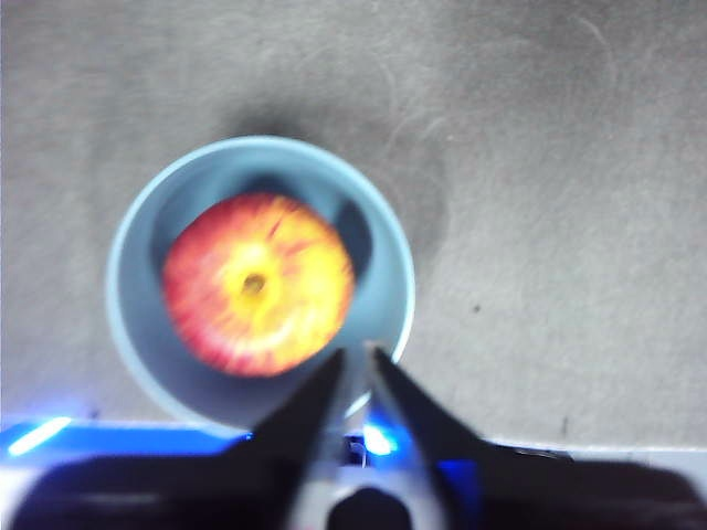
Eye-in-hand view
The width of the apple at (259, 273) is 2.8 in.
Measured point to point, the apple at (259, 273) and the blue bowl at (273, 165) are 2.1 in apart.
